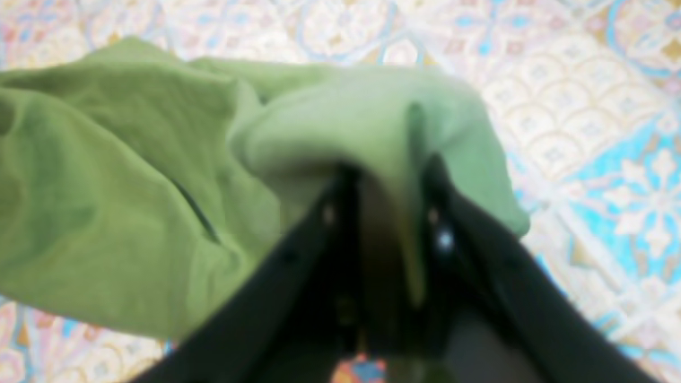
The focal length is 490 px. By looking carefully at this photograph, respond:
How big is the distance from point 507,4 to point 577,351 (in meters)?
0.348

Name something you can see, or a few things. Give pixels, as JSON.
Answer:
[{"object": "t-shirt", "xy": [93, 176]}]

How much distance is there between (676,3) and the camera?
1.005 feet

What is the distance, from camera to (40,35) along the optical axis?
1.789ft

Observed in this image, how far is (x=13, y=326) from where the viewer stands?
38.8 cm

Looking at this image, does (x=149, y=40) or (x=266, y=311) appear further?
(x=149, y=40)

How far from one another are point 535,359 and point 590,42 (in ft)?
1.048

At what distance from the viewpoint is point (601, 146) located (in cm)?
28.4

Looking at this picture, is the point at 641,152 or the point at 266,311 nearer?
the point at 266,311

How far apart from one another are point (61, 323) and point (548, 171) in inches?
13.92

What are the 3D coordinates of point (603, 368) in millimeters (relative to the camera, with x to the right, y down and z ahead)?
(33, 22, 57)

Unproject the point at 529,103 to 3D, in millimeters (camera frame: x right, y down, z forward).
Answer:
(126, -58, 315)

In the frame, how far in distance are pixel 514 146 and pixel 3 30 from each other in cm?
55.9

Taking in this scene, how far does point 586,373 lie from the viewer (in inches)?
2.23

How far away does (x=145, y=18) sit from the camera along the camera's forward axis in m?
0.498

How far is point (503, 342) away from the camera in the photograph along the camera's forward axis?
0.227 feet

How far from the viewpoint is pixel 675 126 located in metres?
0.272
